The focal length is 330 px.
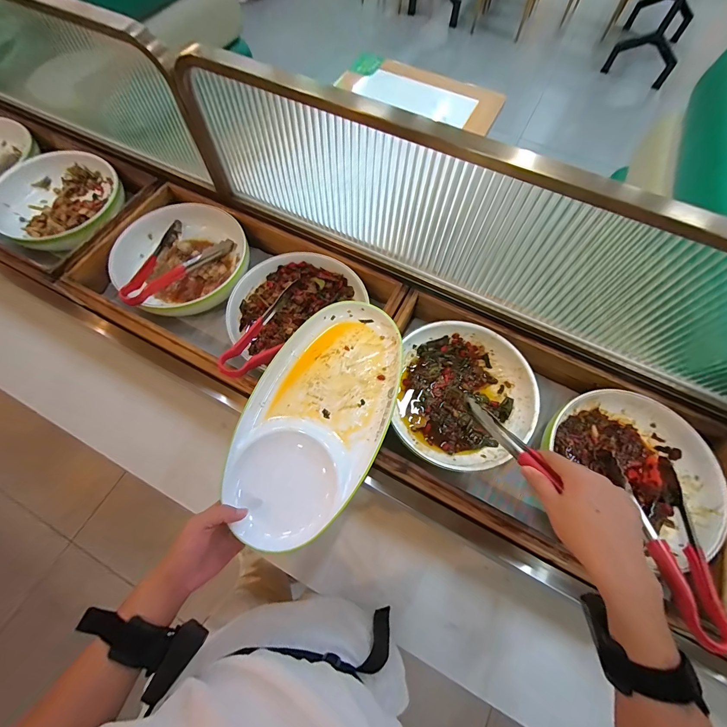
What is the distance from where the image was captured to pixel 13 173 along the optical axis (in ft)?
2.274

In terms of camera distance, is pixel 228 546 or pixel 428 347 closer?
pixel 228 546

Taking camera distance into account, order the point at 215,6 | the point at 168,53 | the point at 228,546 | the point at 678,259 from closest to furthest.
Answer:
the point at 228,546 < the point at 168,53 < the point at 678,259 < the point at 215,6

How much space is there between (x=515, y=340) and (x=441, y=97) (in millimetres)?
1155

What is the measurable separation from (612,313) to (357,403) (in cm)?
68.4

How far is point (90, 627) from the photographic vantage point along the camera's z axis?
355 millimetres

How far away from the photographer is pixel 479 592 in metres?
0.575

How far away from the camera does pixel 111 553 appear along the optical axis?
1.418 meters

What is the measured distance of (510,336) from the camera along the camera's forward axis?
569 mm

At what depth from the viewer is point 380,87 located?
4.106 feet

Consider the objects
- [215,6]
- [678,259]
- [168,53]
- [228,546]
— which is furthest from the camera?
[215,6]

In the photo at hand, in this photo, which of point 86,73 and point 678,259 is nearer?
point 678,259

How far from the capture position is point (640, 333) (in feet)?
2.543

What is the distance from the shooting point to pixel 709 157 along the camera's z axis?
31.30 inches

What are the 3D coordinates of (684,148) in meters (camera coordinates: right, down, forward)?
(0.862, -0.578, 0.888)

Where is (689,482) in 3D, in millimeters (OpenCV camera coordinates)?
(504, 184, 512)

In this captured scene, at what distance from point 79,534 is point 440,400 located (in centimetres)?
157.6

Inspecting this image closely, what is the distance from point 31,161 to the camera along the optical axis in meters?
0.712

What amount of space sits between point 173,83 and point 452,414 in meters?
0.670

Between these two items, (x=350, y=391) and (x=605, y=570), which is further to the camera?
(x=350, y=391)

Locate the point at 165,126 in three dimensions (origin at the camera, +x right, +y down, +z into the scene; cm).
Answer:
(-53.9, -64.4, 90.2)

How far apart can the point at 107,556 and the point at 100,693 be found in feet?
4.741

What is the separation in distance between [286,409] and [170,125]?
3.029 feet
